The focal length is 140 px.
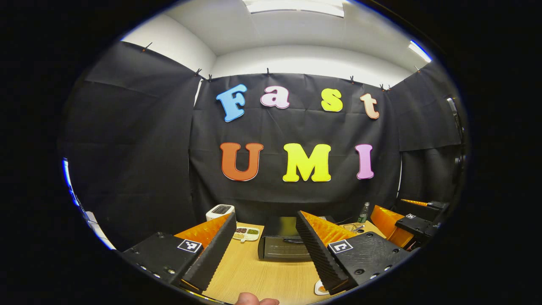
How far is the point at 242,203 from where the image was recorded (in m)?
0.850

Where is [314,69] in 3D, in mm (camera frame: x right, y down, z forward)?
(440, -993, 1048)

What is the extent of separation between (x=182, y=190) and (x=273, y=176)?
0.647m

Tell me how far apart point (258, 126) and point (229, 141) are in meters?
0.233

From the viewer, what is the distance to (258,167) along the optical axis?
88.1 centimetres

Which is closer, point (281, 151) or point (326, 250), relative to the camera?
point (326, 250)

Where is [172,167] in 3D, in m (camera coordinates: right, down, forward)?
(-0.634, 0.080, 0.707)

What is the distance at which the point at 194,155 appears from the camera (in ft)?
2.803

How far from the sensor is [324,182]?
2.728 ft

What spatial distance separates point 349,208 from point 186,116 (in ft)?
4.510

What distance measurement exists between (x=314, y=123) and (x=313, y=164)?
332 millimetres

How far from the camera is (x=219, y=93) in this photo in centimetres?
93.3

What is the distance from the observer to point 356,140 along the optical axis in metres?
0.826

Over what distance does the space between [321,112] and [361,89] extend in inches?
20.35

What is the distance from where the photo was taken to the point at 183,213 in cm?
74.8

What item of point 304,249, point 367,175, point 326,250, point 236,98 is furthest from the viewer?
point 236,98

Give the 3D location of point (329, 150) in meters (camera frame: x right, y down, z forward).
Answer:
(0.396, -0.046, 0.855)

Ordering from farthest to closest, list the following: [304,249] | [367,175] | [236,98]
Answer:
1. [236,98]
2. [367,175]
3. [304,249]

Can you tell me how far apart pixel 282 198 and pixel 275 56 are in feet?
5.372

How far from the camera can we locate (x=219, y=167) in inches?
34.92

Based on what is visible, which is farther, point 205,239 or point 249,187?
point 249,187

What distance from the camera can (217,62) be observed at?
126.8cm

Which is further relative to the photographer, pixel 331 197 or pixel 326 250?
pixel 331 197
